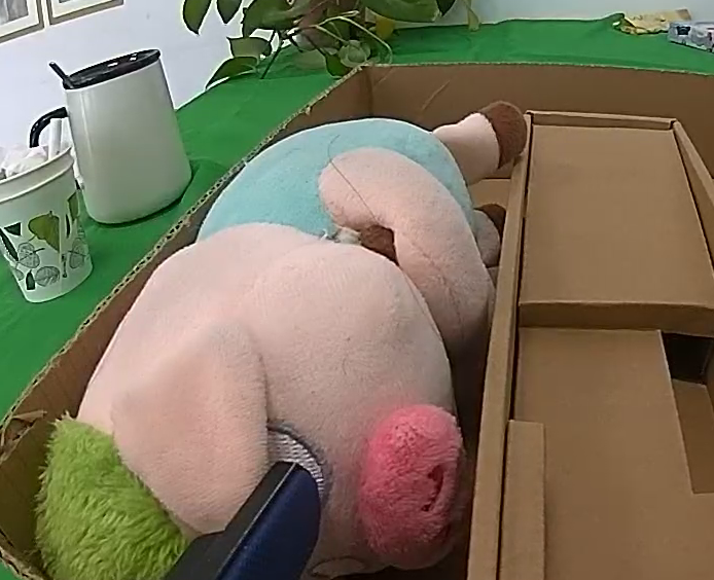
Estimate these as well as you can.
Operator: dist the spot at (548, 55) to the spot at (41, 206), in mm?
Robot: 638 mm
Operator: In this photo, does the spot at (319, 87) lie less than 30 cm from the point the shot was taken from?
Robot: No
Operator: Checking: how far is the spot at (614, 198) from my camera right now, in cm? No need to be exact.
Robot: 23 cm
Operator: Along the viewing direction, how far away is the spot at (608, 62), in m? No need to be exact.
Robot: 0.69 m
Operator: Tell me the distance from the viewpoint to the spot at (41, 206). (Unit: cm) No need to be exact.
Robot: 34 cm
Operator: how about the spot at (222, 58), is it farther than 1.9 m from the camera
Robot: No
